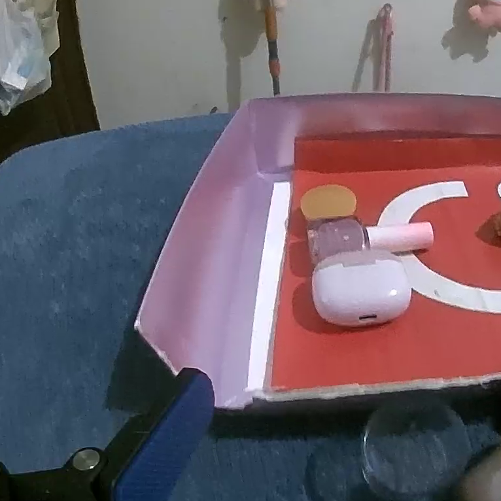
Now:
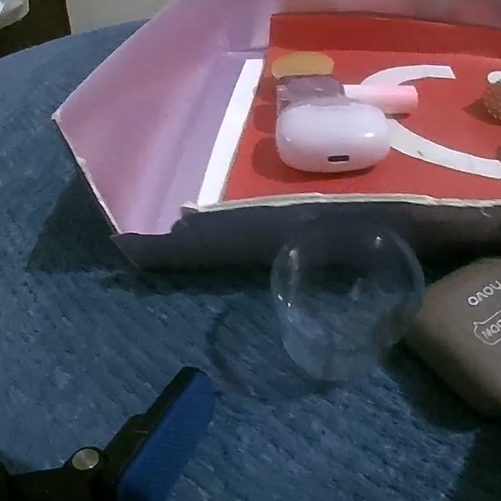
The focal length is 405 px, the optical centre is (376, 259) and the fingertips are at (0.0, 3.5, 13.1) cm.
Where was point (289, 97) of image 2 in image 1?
[320, 246]
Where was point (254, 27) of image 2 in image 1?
[279, 146]
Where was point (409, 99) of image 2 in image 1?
[426, 236]
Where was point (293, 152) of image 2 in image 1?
[329, 312]
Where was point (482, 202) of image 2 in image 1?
[482, 378]
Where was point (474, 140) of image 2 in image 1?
[485, 271]
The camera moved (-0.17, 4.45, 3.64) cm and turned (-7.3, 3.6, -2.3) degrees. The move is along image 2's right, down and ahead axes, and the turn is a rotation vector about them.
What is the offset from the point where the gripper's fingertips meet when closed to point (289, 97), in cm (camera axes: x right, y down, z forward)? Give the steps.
In image 1: (320, 246)
Lens distortion: too large to triangulate
Depth ≈ 19.3 cm
Right of the camera ≈ -4.5 cm
Down from the camera ≈ -8.3 cm
From the fingertips = (right, down, depth) − fingertips = (-4.5, -8.3, 19.3) − (0.0, 3.5, 13.1) = (-4.5, -11.8, 6.2) cm
Between the fingers? no
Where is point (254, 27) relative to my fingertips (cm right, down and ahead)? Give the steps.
In image 1: (279, 146)
Lens distortion: too large to triangulate
Depth ≈ 26.0 cm
Right of the camera ≈ -9.2 cm
Down from the camera ≈ -17.5 cm
From the fingertips = (right, down, depth) − fingertips = (-9.2, -17.5, 26.0) − (0.0, 3.5, 13.1) = (-9.2, -21.0, 12.9) cm
Between the fingers? no
